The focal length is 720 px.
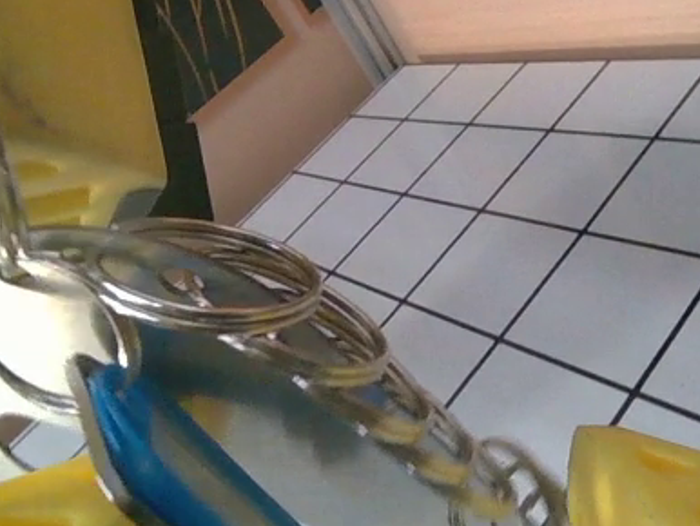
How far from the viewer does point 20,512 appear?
2.91 inches

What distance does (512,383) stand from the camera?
1.425 feet

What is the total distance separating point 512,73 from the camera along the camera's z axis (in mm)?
712

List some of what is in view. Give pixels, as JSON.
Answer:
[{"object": "keyring", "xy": [231, 287]}]

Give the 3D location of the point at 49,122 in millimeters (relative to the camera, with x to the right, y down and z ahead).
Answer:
(-30, -14, 72)

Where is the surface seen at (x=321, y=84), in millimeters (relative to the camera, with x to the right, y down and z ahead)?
(-35, -223, 879)

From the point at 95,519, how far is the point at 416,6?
80.5cm

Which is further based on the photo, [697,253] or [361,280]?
[361,280]

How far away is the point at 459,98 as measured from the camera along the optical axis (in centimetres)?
72.9

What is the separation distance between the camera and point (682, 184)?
47.4 centimetres

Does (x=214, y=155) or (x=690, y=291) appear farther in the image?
(x=214, y=155)

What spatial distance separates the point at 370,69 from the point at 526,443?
2.019ft

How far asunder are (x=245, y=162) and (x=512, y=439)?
1.742 ft

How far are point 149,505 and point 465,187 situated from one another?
0.556 m

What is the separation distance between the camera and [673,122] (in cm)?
52.2

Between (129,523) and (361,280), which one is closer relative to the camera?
(129,523)

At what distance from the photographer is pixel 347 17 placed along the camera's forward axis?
0.860 meters

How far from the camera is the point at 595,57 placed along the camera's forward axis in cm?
65.5
